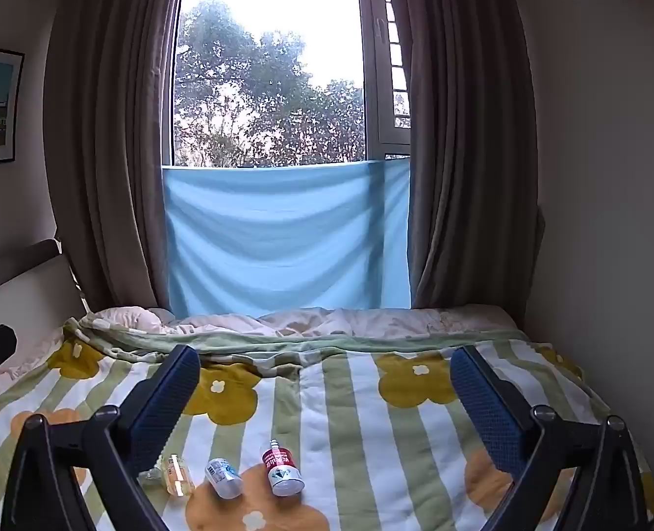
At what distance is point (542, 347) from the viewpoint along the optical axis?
77.4cm

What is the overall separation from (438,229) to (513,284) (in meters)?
0.45

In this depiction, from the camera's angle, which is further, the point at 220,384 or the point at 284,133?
the point at 284,133

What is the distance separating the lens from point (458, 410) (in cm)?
58.9

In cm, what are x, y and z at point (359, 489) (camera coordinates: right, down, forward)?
(6.3, 42.7, 45.9)

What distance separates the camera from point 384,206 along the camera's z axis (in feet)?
3.98

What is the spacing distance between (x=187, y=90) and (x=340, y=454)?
1436 millimetres

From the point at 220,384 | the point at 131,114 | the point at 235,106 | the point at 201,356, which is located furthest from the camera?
the point at 235,106

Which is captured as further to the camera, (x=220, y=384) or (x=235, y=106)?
(x=235, y=106)

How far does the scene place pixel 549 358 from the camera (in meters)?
0.70

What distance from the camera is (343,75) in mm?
1082

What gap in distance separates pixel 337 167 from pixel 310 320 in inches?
23.18

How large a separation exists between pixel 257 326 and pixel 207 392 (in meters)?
0.29

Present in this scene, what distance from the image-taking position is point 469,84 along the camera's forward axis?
851 mm

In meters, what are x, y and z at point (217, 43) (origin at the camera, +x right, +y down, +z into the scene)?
(-0.479, -0.980, 1.004)

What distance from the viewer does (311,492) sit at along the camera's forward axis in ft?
1.49

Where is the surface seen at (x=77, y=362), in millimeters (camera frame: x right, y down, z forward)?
(-773, 307, 661)

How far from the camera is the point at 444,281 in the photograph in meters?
1.12

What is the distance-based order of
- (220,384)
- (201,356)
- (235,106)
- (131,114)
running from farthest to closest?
(235,106), (131,114), (201,356), (220,384)

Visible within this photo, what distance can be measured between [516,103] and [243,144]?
3.657ft

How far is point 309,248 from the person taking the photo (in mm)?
1214

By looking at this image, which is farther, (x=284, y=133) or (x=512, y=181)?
(x=284, y=133)

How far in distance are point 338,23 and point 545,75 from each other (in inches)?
34.40
